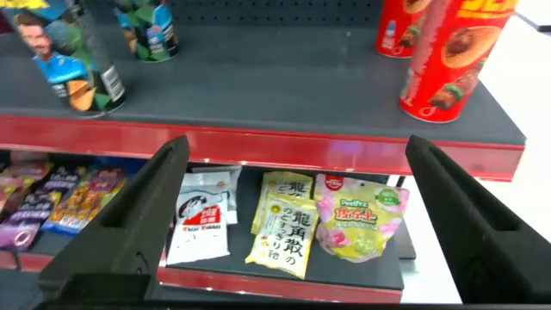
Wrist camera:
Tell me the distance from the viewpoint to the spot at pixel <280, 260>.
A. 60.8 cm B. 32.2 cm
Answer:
A
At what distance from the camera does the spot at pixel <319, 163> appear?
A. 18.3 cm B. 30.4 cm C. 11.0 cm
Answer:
B
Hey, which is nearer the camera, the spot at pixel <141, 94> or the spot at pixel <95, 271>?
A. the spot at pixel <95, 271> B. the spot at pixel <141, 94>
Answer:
A
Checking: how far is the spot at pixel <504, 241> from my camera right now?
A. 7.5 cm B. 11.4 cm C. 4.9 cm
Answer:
A
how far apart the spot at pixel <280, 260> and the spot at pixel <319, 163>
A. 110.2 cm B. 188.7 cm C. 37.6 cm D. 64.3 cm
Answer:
C
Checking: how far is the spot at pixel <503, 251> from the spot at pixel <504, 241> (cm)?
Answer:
0.4 cm.
